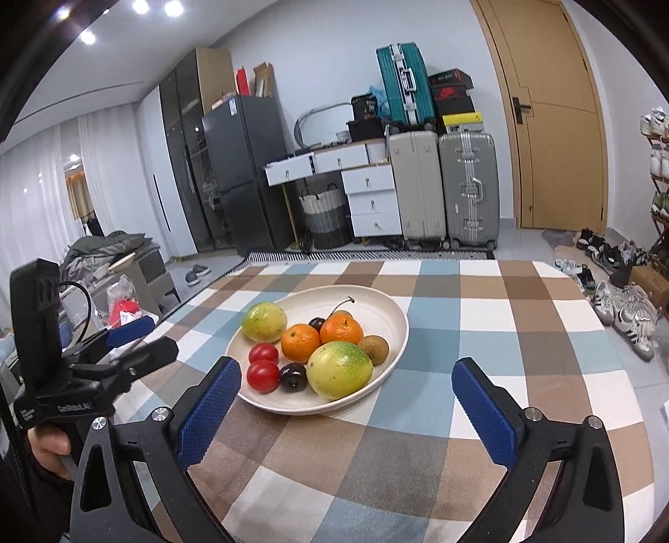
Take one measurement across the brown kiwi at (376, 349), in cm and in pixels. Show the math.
Physical span ~ 2.8 cm
Edges: (365, 336), (385, 359)
Apparent span = sqrt((385 - 365)**2 + (359 - 336)**2) = 30 px
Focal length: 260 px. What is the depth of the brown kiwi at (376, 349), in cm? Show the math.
Distance = focal length * physical span / apparent span = 260 * 2.8 / 30 = 24.3 cm
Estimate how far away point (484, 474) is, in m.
0.12
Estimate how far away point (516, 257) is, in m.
1.31
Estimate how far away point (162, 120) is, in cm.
193.9
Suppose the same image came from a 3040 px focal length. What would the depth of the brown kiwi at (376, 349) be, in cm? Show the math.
Distance = focal length * physical span / apparent span = 3040 * 2.8 / 30 = 283.7 cm
